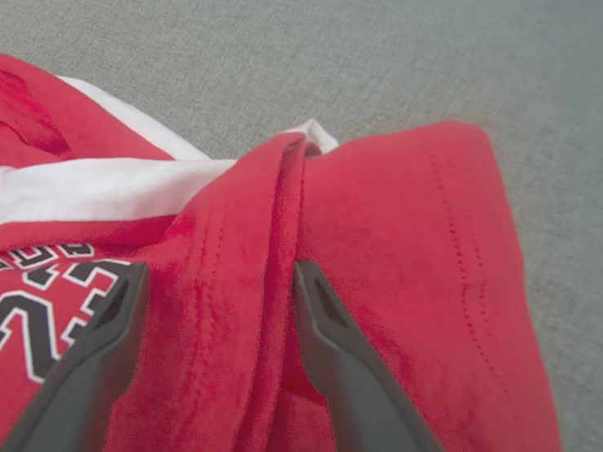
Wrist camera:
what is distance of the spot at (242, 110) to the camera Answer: About 16.1 cm.
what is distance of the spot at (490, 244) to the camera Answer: About 11.4 cm.
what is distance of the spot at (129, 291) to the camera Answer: About 8.5 cm.
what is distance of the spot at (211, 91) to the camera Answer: About 16.6 cm.
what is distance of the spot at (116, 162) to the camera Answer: About 11.9 cm.
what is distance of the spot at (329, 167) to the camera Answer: About 11.5 cm.
